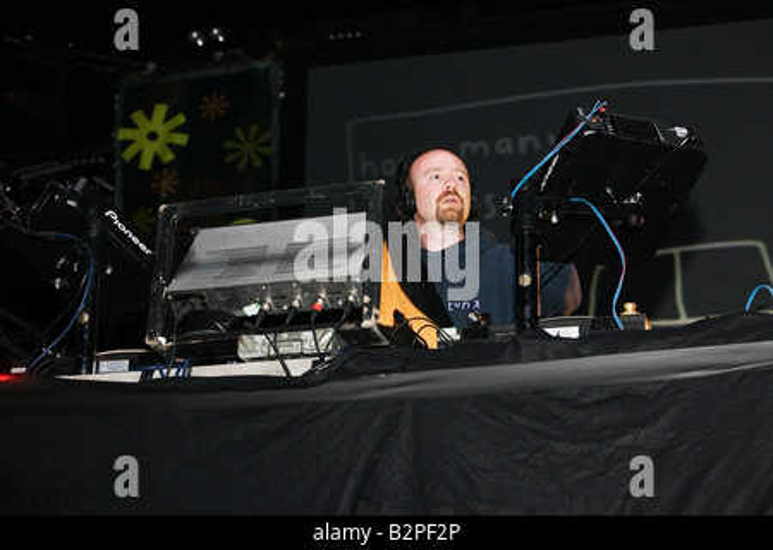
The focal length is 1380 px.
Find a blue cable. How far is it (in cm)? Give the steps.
Pixel: (79, 306)
Endpoints: (30, 372), (88, 246)
Size in pixels = sqrt((88 - 30)^2 + (372 - 246)^2) = 139 px
Actual size ≈ 34.1 cm
Depth = focal length * actual size / size in pixels = 1380 * 34.1 / 139 = 338.5 cm
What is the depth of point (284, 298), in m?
3.117
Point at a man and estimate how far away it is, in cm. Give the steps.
Pixel: (457, 255)
Endpoints: (397, 174), (543, 317)
Size in pixels = sqrt((543 - 397)^2 + (317 - 174)^2) = 204 px
Actual size ≈ 62.5 cm
Depth = focal length * actual size / size in pixels = 1380 * 62.5 / 204 = 422.8 cm
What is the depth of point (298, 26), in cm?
598.6
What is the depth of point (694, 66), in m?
5.207
